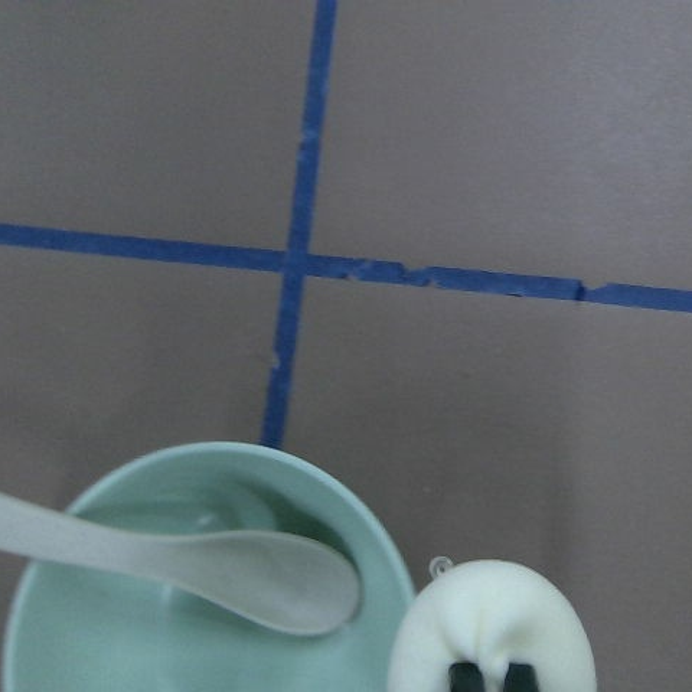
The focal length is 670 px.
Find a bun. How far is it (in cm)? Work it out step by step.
Location: (493, 624)
Endpoints: (400, 625), (581, 625)
Size in pixels = 581 - 400 = 181 px
True size: about 4.7 cm
Depth = focal length * true size / size in pixels = 670 * 4.7 / 181 = 17.4 cm
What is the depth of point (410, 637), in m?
0.170
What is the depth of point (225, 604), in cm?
24.4
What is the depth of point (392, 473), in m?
0.281
